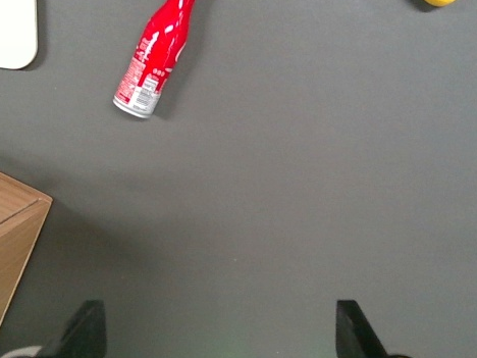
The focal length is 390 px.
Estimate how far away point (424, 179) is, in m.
0.561
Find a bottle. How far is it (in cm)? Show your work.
Pixel: (162, 40)
Edges: (143, 34), (181, 51)
Size in the image = sqrt((181 - 143)^2 + (51 - 34)^2) = 42 px
Actual size ≈ 4.9 cm
Depth = focal length * actual size / size in the image = 390 * 4.9 / 42 = 45.5 cm
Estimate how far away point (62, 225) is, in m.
0.588
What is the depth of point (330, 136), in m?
0.546
